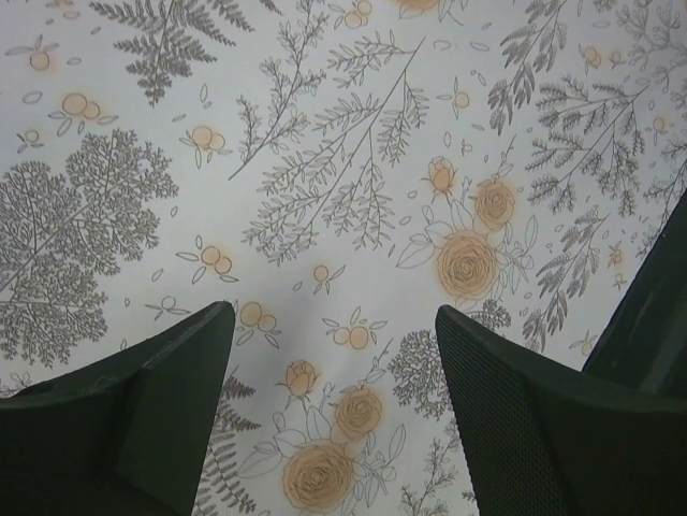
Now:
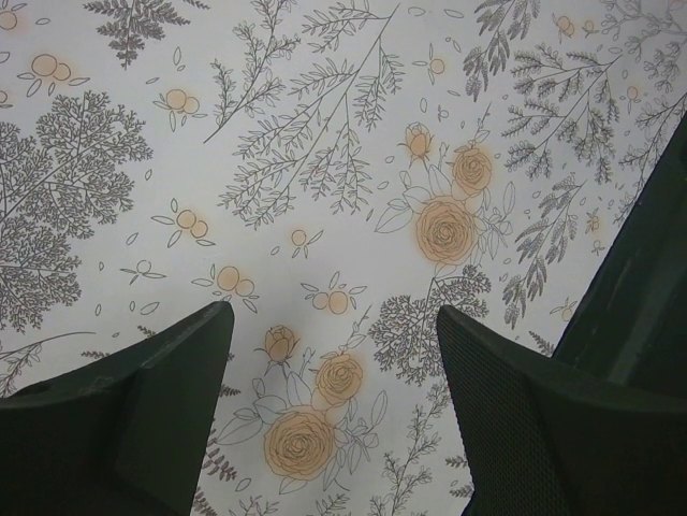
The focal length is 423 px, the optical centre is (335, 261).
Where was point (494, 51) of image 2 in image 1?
[519, 83]
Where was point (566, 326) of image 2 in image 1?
[585, 360]
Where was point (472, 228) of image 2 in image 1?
[494, 263]
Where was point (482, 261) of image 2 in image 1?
[503, 296]
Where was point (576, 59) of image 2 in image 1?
[603, 91]
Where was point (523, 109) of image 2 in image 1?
[547, 142]
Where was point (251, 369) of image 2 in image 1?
[272, 403]
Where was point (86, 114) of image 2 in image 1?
[114, 152]
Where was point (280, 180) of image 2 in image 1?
[304, 216]
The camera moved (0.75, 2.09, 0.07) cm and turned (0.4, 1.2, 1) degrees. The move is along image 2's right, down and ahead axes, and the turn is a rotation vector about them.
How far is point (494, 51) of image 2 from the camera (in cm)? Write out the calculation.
In image 1: (519, 83)
Lens distortion: small
Corrected for the turn = (519, 83) rotated by (-0.4, -1.2, -1) degrees = (505, 85)
Disparity in y = 85 - 51 = 34 px
Pixels from centre = 85 - 261 = -176 px
Depth = (focal length * move down - pixels from centre * move ahead) / disparity = (423 * 2.09 - (-176) * 0.07) / 34 = (884.07 - (-12.32)) / 34 = 896.39 / 34 = 26.4 cm
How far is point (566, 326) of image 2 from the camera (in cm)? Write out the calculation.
In image 1: (585, 360)
Lens distortion: small
Corrected for the turn = (585, 360) rotated by (-0.4, -1.2, -1) degrees = (575, 358)
Disparity in y = 358 - 326 = 32 px
Pixels from centre = 358 - 261 = 97 px
Depth = (focal length * move down - pixels from centre * move ahead) / disparity = (423 * 2.09 - 97 * 0.07) / 32 = (884.07 - 6.79) / 32 = 877.28 / 32 = 27.4 cm
